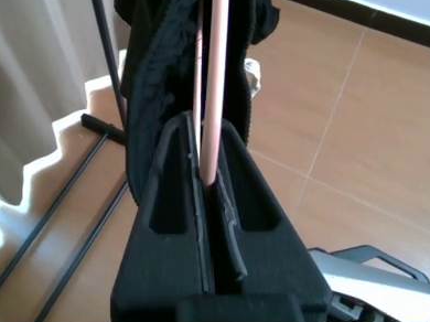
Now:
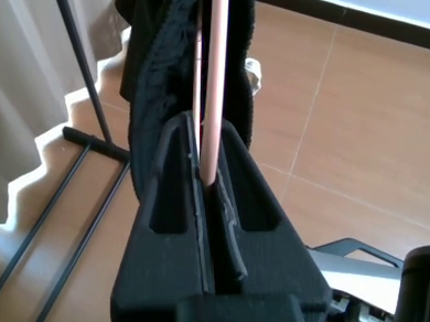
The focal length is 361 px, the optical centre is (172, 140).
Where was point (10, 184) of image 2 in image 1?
[25, 167]
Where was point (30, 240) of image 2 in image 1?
[43, 224]
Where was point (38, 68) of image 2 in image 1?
[61, 53]
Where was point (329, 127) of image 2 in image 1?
[350, 131]
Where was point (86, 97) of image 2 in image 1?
[107, 85]
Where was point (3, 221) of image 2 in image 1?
[18, 203]
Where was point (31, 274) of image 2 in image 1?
[43, 257]
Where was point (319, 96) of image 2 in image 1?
[342, 99]
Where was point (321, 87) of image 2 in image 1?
[344, 90]
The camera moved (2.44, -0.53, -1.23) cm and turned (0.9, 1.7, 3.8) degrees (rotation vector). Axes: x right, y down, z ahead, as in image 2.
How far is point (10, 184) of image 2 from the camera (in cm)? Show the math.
Same point in image 1: (25, 167)
Lens distortion: small
Corrected for the turn = (25, 167) rotated by (-0.9, -1.7, -3.8) degrees = (14, 183)
Shift in x = 14 - 10 = 4 px, too small to triangulate
Depth: about 117.9 cm
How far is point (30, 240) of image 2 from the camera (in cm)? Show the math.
Same point in image 1: (43, 224)
Lens distortion: small
Corrected for the turn = (43, 224) rotated by (-0.9, -1.7, -3.8) degrees = (36, 240)
Shift in x = 36 - 30 = 6 px, too small to triangulate
Depth: about 110.0 cm
